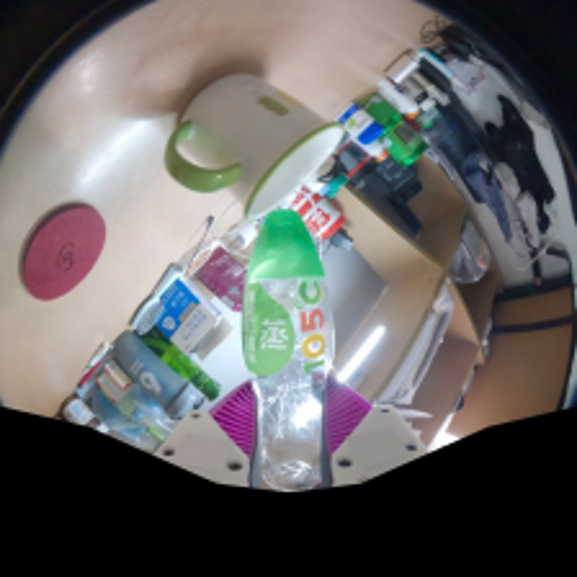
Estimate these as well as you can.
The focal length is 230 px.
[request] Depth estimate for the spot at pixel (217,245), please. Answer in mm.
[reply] ~515mm.
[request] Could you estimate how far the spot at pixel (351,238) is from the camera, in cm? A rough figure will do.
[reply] ~62cm.
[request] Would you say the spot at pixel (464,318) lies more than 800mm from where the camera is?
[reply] No.
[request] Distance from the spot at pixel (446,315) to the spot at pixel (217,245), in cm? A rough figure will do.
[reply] ~53cm.
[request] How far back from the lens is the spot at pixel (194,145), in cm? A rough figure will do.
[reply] ~12cm.
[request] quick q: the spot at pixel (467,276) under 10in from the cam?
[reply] No.
